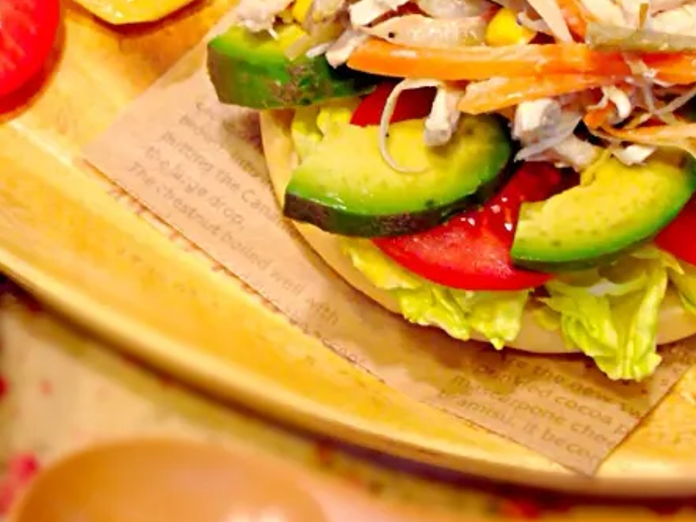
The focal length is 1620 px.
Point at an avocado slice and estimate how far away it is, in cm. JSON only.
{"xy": [387, 192], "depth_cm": 30.2}
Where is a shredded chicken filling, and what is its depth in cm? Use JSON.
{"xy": [547, 3], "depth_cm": 29.9}
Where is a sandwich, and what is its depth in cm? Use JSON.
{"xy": [560, 60], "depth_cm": 29.9}
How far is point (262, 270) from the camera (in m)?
0.329
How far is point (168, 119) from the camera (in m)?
0.346
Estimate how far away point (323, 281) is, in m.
0.330
